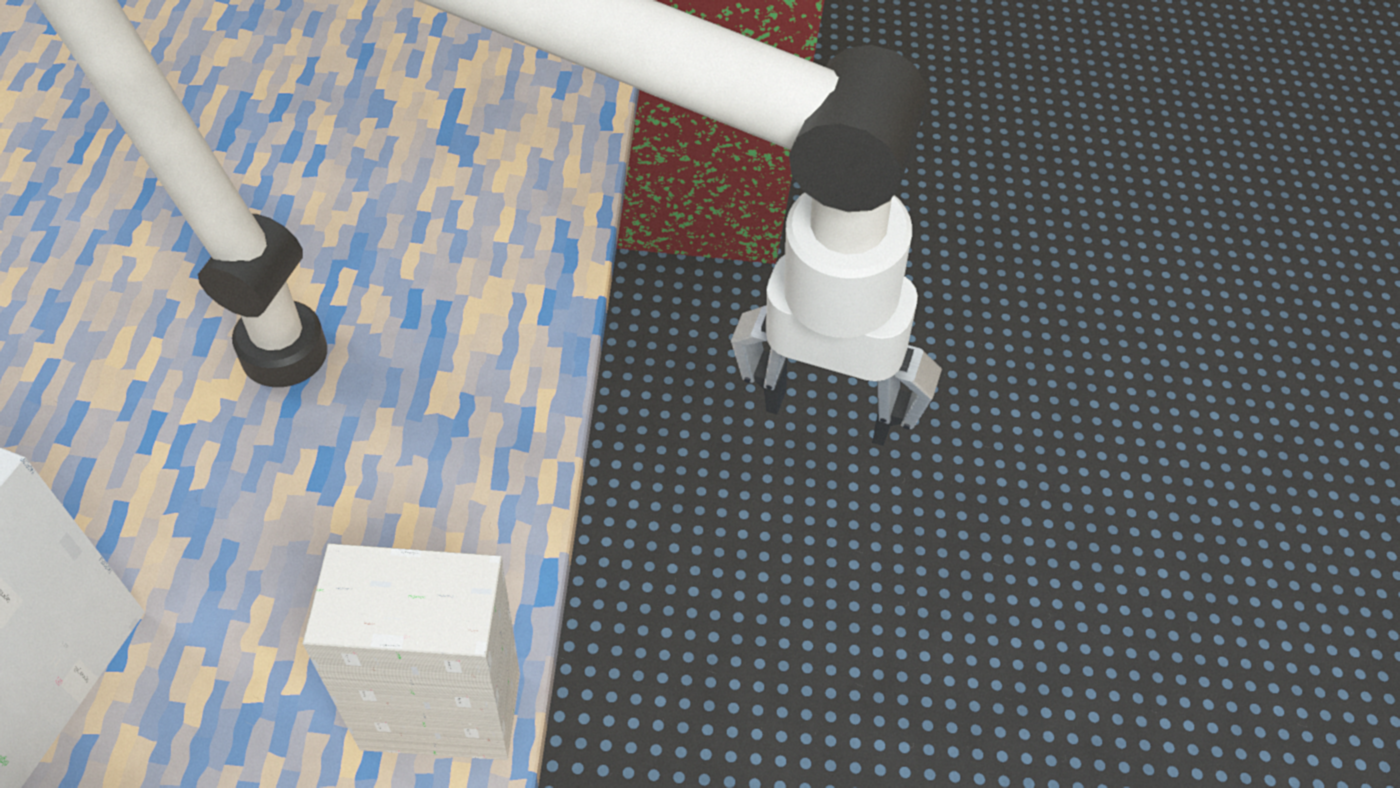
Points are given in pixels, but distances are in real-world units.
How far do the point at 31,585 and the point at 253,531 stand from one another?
0.185 meters

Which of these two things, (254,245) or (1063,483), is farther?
(1063,483)

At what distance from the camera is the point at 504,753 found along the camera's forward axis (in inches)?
30.70

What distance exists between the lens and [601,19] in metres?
0.541

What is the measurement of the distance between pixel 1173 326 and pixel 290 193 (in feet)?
4.645

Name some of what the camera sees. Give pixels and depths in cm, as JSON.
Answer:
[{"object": "box", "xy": [417, 649], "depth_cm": 64.0}]

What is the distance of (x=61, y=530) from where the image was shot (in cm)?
71.2

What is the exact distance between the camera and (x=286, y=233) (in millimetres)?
870

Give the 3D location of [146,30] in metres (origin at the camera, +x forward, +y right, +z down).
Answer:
(1.176, -0.552, -0.363)

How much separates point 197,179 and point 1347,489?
1.641 metres

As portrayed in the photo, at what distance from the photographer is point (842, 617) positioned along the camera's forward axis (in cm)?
157.8

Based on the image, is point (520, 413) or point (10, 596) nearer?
point (10, 596)

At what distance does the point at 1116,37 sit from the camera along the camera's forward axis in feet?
7.606

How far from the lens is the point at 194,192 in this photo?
79.3 cm

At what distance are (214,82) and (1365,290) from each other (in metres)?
1.801

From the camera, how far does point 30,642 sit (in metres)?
0.720

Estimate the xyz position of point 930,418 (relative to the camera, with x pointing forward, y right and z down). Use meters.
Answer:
(1.772, 0.347, 0.037)

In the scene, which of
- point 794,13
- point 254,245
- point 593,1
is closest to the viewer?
point 593,1
